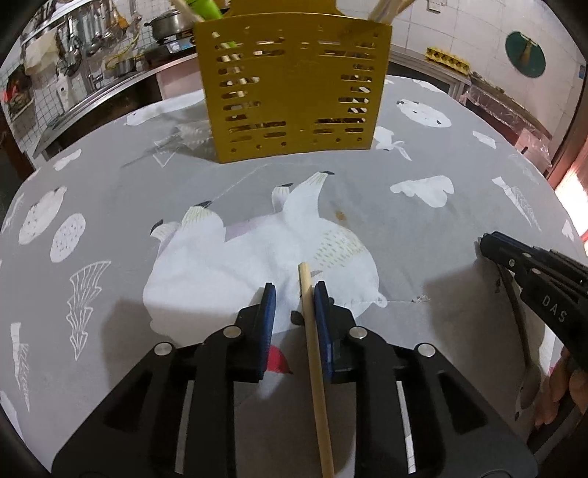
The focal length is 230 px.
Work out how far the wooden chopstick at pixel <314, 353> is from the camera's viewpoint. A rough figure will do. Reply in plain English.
Roughly 4 inches.
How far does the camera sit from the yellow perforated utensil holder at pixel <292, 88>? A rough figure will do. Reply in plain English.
Its depth is about 6 inches.
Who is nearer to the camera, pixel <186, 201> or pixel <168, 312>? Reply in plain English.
Should be pixel <168, 312>.
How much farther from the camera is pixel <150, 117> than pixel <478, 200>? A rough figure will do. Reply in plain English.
3 inches farther.
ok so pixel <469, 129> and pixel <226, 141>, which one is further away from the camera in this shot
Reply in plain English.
Pixel <469, 129>.
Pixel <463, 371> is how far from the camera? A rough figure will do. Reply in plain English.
The depth is 4 inches.
